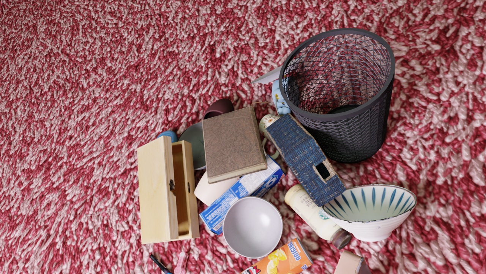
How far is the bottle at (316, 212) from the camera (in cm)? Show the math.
Edge pixels: (288, 189), (345, 245)
Real span ~ 17.3 cm
Span in pixels = sqrt((345 - 288)**2 + (245 - 189)**2) = 80 px
Focal length ~ 350 px
Distance = focal length * real span / span in pixels = 350 * 17.3 / 80 = 75.7 cm
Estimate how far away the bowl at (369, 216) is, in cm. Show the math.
Edge pixels: (322, 207), (414, 207)
Real span ~ 18.4 cm
Span in pixels = 414 - 322 = 92 px
Distance = focal length * real span / span in pixels = 350 * 18.4 / 92 = 70.0 cm
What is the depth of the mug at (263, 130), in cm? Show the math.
Edge pixels: (274, 115), (274, 159)
Real span ~ 11.4 cm
Span in pixels = 159 - 115 = 44 px
Distance = focal length * real span / span in pixels = 350 * 11.4 / 44 = 90.7 cm
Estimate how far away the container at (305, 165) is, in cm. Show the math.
Edge pixels: (278, 118), (332, 199)
Real span ~ 21.2 cm
Span in pixels = sqrt((332 - 278)**2 + (199 - 118)**2) = 97 px
Distance = focal length * real span / span in pixels = 350 * 21.2 / 97 = 76.5 cm
